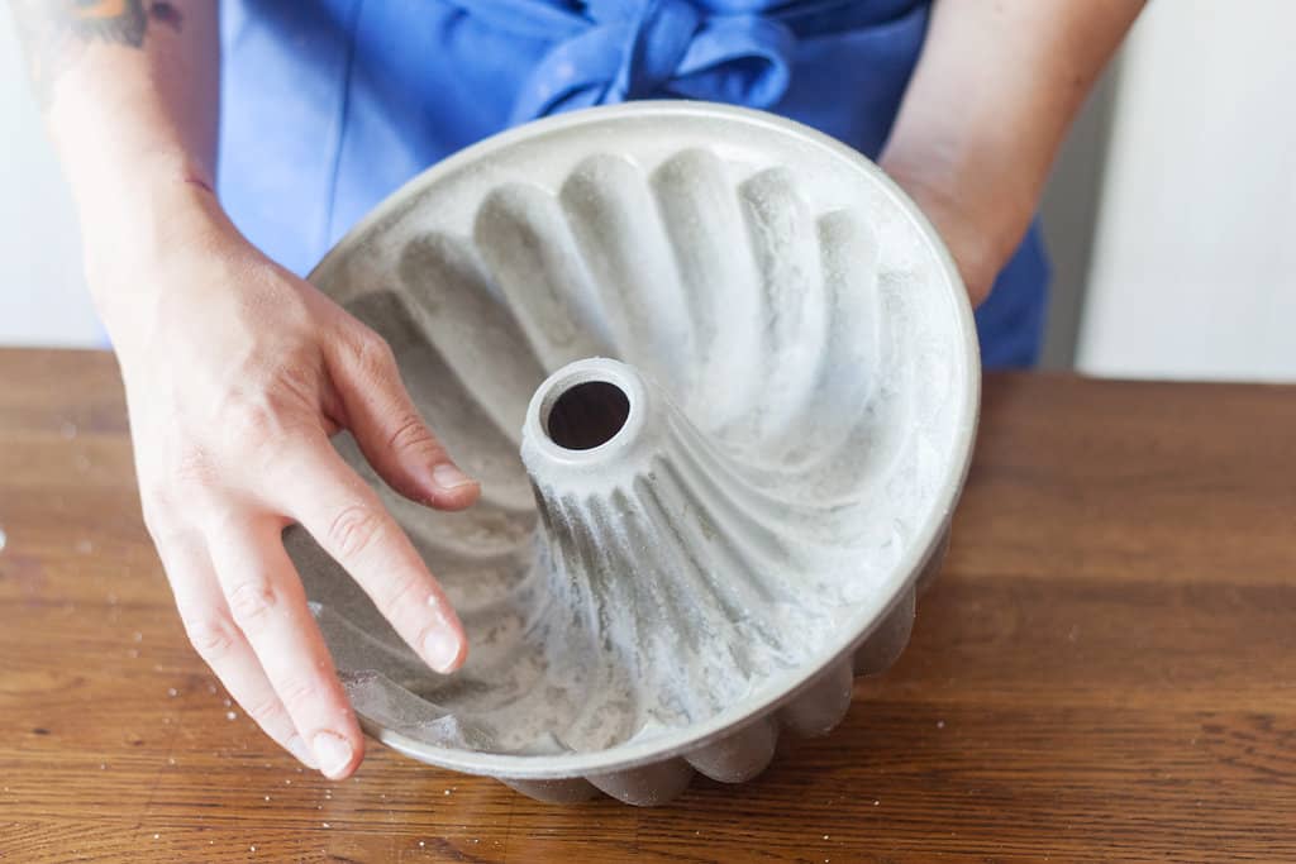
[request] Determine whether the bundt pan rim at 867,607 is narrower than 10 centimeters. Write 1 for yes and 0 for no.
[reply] 0
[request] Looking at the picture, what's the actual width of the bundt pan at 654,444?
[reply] approximately 25.2 centimeters
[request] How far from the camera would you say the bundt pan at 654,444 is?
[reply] approximately 63.6 centimeters
